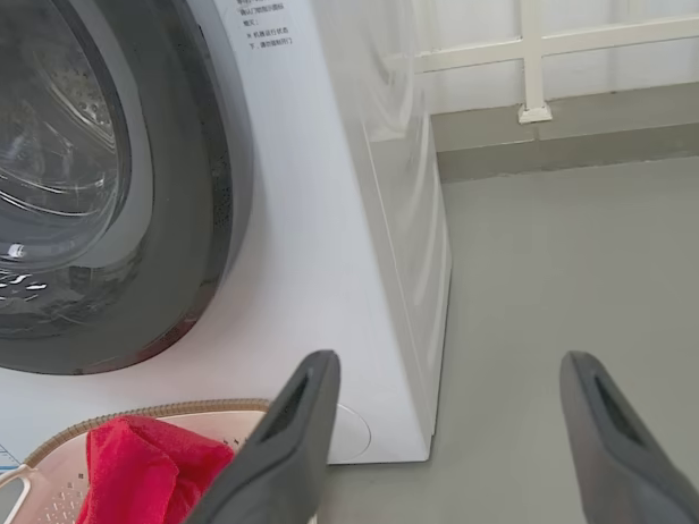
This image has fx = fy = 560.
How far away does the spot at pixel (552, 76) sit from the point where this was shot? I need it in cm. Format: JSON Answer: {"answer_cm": 141}
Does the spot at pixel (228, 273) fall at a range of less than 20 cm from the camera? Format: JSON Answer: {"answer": false}
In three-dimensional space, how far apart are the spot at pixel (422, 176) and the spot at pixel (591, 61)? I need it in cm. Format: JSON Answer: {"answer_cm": 89}
